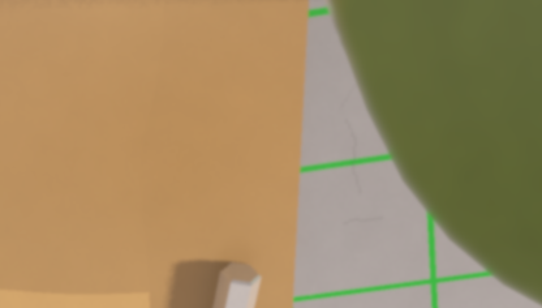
Query: Tell me how far into the scene point (325, 59) sits, measured from the camera. Roughly is fine. Answer in a sentence.
Result: I'd estimate 0.14 meters.
Query: Tell me how far into the scene point (84, 76) sits, measured from the camera. Roughly is fine. Answer in a sentence.
Result: I'd estimate 0.14 meters.
Query: Tell me how far into the scene point (343, 218) sits, measured from the camera. Roughly is fine. Answer in a sentence.
Result: I'd estimate 0.15 meters.
Query: Tell me how far into the scene point (368, 118) sits, measured from the camera. Roughly is fine. Answer in a sentence.
Result: I'd estimate 0.14 meters.
Query: Tell me how far into the scene point (69, 277) sits, measured from the camera. Roughly is fine. Answer in a sentence.
Result: I'd estimate 0.15 meters.
Query: Tell me how far into the scene point (47, 145) sits, measured from the camera. Roughly is fine. Answer in a sentence.
Result: I'd estimate 0.14 meters.
